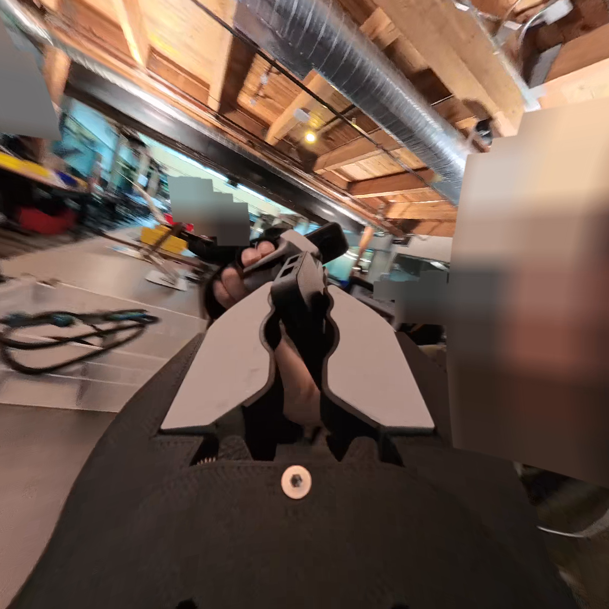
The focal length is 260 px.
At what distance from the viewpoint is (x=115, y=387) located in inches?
14.00

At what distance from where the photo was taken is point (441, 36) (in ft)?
6.165

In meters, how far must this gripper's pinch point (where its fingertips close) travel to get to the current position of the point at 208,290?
0.153

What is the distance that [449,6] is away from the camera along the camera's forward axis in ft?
5.961

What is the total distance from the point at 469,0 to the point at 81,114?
20.957 ft

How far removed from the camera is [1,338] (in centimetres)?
24.6

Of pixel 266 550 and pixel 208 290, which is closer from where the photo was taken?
pixel 266 550

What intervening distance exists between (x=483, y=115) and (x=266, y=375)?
339.1cm

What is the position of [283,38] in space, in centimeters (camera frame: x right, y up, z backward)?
(-17.2, 213.3, -204.9)

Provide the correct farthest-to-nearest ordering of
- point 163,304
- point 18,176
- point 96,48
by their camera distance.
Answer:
1. point 96,48
2. point 18,176
3. point 163,304

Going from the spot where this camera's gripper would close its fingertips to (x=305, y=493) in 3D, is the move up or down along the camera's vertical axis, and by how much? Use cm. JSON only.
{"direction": "down", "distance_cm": 4.6}

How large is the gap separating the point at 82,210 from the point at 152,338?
447.2cm

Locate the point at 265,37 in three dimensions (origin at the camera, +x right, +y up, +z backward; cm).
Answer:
(-32.1, 219.2, -209.6)

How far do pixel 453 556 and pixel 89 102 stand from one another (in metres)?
7.384

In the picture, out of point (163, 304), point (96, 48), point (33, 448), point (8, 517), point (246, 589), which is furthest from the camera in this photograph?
point (96, 48)

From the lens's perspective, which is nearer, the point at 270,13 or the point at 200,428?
the point at 200,428

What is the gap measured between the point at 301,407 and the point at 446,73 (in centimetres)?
295.7

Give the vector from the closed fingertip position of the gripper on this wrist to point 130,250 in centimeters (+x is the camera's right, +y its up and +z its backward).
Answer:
(-106.5, 32.1, -142.4)

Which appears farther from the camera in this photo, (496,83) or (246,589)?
(496,83)

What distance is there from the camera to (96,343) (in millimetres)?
481

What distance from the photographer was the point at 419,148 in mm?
2772

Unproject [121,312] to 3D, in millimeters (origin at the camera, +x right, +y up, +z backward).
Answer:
(-310, -14, -432)

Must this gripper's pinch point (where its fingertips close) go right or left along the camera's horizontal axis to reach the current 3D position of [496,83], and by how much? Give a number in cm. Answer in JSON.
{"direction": "right", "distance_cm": 163.5}

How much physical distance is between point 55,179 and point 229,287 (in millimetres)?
4925

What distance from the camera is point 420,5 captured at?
175.8 cm

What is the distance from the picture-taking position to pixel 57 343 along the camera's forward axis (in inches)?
10.64

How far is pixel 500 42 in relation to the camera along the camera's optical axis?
2.015m
